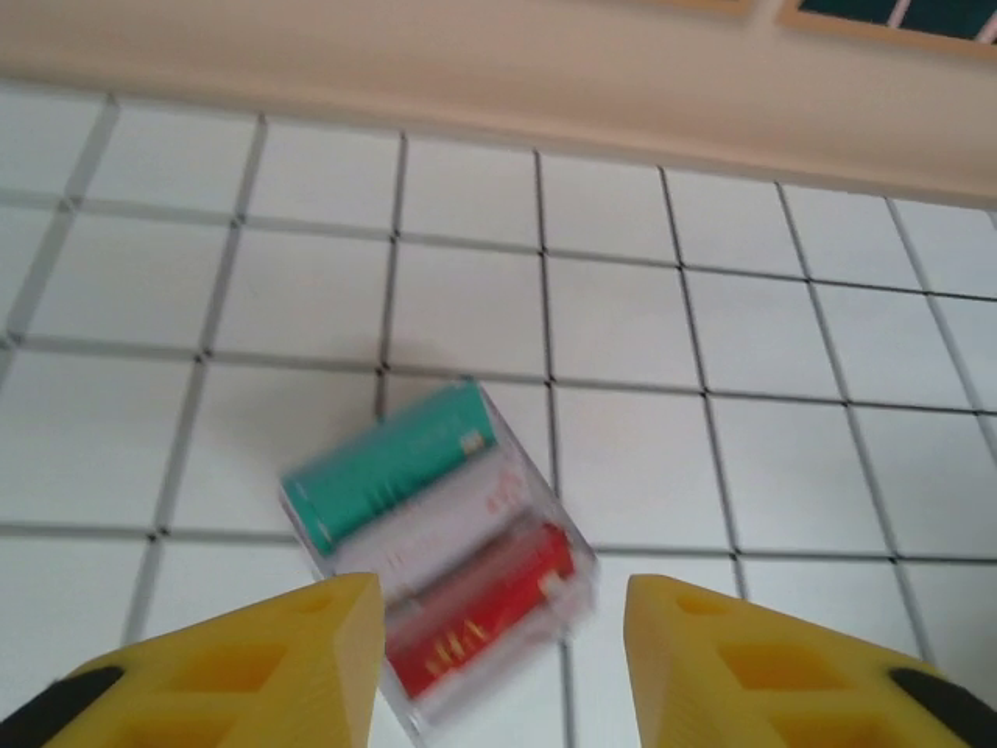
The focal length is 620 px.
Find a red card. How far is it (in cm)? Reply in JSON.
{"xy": [475, 616], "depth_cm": 25.6}
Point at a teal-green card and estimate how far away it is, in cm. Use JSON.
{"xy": [393, 468], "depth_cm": 26.5}
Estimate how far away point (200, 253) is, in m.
0.375
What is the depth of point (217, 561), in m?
0.293
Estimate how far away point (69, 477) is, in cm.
30.0
